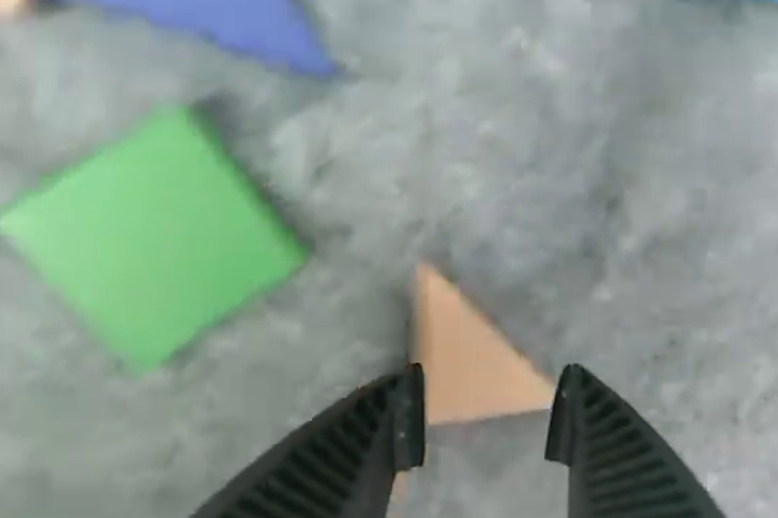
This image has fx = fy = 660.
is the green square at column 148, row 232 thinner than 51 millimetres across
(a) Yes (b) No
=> (a) Yes
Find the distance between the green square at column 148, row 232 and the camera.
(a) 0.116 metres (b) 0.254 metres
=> (a) 0.116 metres
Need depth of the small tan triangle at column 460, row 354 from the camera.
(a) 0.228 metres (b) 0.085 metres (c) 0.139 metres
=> (c) 0.139 metres
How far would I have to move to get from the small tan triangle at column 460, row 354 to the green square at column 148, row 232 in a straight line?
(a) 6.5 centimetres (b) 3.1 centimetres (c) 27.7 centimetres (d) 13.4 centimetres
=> (a) 6.5 centimetres
